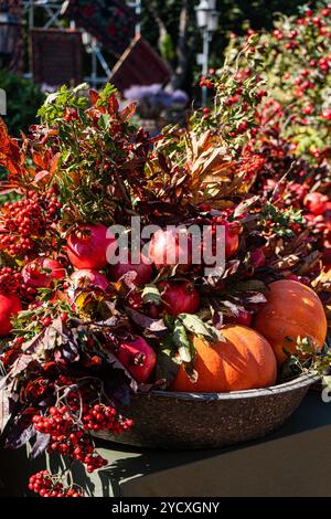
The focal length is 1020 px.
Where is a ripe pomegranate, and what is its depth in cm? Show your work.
Location: (91, 246)
Opposite edges: (67, 254), (115, 239)
Span in the image = √((115 - 67)² + (254 - 239)²) = 50 px
Physical span ≈ 8.7 cm
Depth = focal length · physical span / span in the image = 1020 · 8.7 / 50 = 177.5 cm
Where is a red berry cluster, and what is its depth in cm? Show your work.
Location: (78, 432)
Opposite edges: (34, 427), (128, 429)
Span in the image = √((128 - 34)² + (429 - 427)²) = 94 px
Physical span ≈ 14.4 cm
Depth = focal length · physical span / span in the image = 1020 · 14.4 / 94 = 156.3 cm
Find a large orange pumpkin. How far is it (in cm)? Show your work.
Location: (231, 363)
Opposite edges: (172, 383), (273, 351)
Span in the image = √((273 - 172)² + (383 - 351)²) = 106 px
Physical span ≈ 18.1 cm
Depth = focal length · physical span / span in the image = 1020 · 18.1 / 106 = 174.2 cm
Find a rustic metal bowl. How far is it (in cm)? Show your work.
Location: (211, 415)
Opposite edges: (98, 435), (301, 400)
Span in the image = √((301 - 98)² + (435 - 400)²) = 206 px
Physical span ≈ 34.6 cm
Depth = focal length · physical span / span in the image = 1020 · 34.6 / 206 = 171.3 cm
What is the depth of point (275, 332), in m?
1.88
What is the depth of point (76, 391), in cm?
161.2
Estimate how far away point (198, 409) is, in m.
1.69
